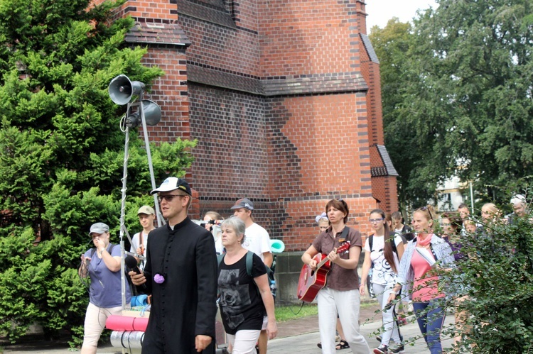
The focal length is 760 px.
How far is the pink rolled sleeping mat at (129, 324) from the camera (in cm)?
674.2
